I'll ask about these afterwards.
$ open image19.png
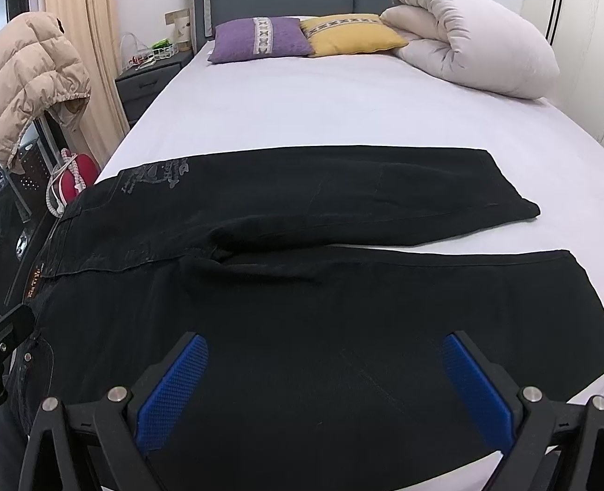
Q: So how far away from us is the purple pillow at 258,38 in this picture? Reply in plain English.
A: Somewhere near 983 mm.
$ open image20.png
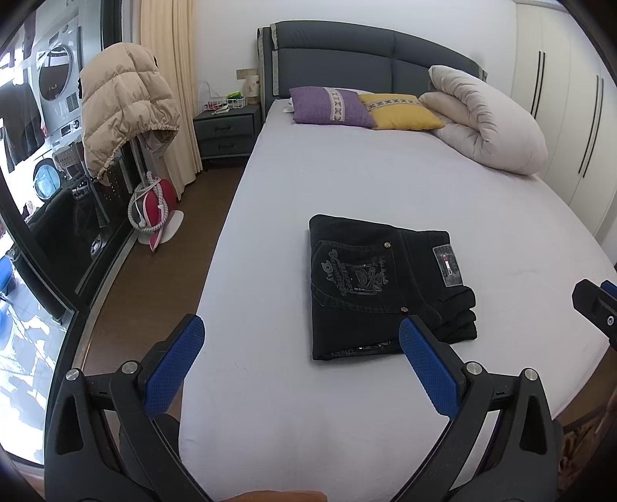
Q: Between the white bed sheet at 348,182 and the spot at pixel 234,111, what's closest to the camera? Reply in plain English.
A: The white bed sheet at 348,182, it seems.
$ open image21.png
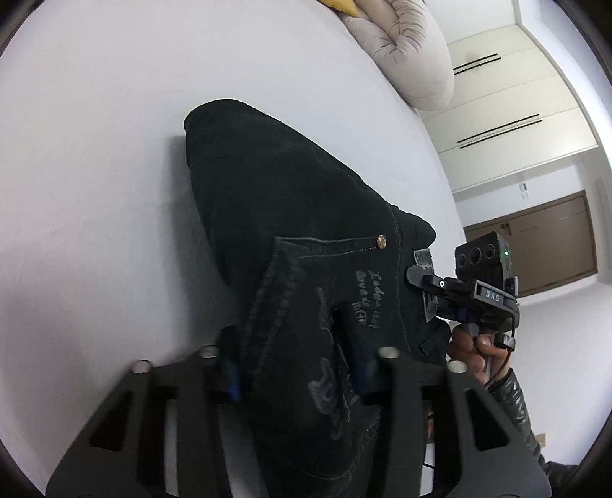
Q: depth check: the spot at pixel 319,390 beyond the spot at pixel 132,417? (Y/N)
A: Y.
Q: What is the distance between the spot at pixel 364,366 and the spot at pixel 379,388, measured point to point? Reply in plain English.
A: Around 10 mm.
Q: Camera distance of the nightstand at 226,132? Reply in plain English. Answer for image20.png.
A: Looks like 1481 mm.
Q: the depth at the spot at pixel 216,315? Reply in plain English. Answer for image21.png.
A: Roughly 104 mm.
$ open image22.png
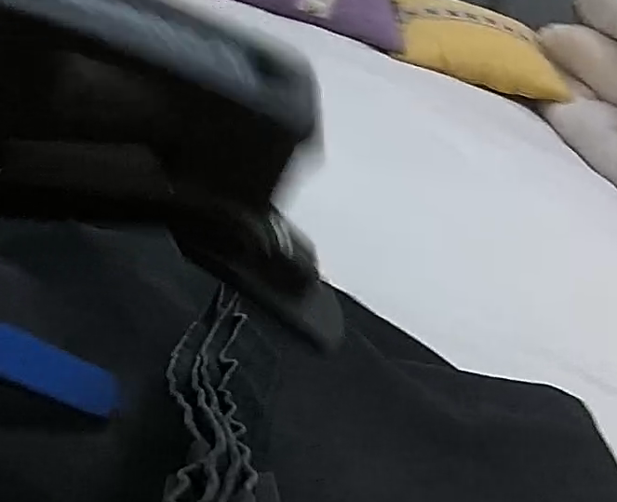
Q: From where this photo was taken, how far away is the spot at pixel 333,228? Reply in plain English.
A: Maybe 427 mm.
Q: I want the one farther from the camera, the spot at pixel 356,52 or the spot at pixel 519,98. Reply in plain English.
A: I'd go with the spot at pixel 519,98.
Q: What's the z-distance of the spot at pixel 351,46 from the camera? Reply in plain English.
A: About 1108 mm.
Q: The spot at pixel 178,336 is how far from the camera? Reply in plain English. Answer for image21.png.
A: The depth is 87 mm.
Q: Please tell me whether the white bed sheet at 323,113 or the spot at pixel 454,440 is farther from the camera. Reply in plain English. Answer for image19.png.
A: It would be the white bed sheet at 323,113.
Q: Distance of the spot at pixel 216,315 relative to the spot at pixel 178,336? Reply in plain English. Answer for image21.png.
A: Around 22 mm, point to point.
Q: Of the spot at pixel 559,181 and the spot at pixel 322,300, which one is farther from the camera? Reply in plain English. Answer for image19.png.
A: The spot at pixel 559,181 lies farther out.
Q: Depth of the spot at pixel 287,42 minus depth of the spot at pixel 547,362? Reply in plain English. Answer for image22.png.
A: It's 540 mm farther away.
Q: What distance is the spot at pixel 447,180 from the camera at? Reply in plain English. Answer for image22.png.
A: It's roughly 623 mm from the lens.
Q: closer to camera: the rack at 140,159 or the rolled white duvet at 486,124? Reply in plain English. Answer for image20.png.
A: The rolled white duvet is closest.
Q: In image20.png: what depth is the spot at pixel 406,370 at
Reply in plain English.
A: It's roughly 264 mm from the lens.
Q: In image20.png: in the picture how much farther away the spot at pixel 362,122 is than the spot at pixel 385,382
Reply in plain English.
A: 801 mm, approximately.
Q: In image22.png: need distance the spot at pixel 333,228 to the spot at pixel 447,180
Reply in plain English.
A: My estimate is 246 mm.
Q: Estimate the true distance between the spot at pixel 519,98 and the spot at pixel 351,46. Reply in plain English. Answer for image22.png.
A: Approximately 491 mm.
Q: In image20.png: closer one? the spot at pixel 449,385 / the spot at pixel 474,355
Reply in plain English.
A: The closer one is the spot at pixel 449,385.
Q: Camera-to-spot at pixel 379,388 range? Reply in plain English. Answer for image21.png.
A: Maybe 65 mm.
